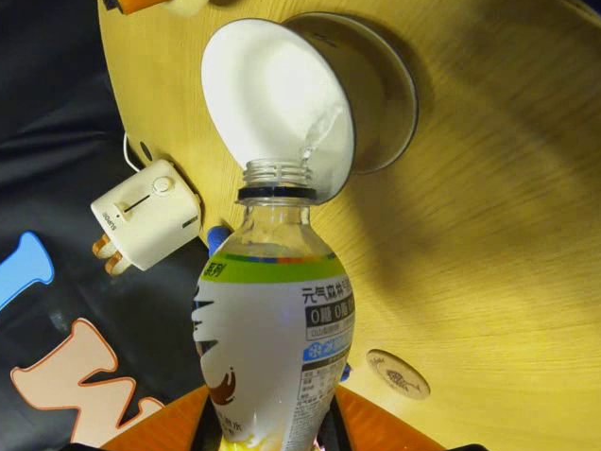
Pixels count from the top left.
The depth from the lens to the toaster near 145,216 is 0.45 m.
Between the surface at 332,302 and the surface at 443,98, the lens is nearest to the surface at 332,302.
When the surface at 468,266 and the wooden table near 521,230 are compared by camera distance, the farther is the surface at 468,266.
